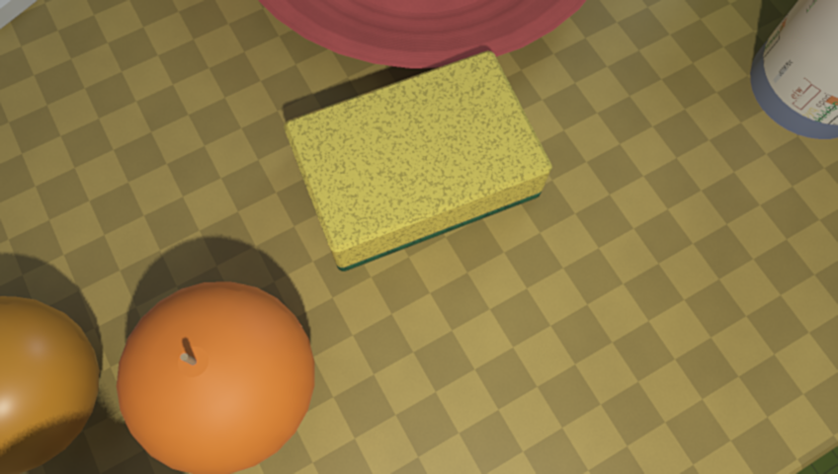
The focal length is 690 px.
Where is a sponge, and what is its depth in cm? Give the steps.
Location: (417, 159)
Edge pixels: (310, 198), (526, 115)
Apparent span = sqrt((526 - 310)^2 + (198 - 115)^2) = 231 px
Actual span ≈ 10.5 cm
Depth = focal length * actual span / apparent span = 690 * 10.5 / 231 = 31.4 cm
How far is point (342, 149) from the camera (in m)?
0.312
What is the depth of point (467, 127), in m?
0.316
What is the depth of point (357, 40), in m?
0.349
